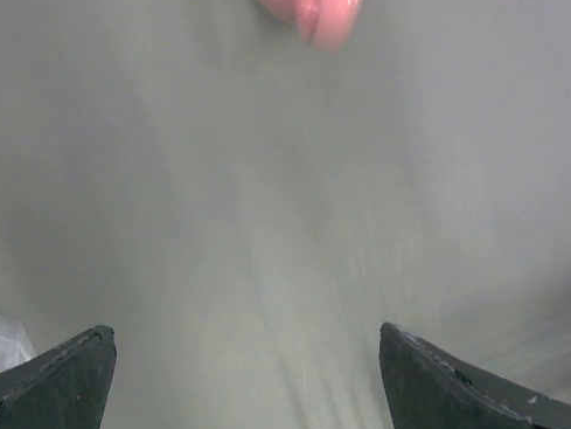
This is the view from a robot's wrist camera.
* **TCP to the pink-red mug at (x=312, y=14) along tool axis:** 8.6 in
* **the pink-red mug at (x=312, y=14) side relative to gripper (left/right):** right
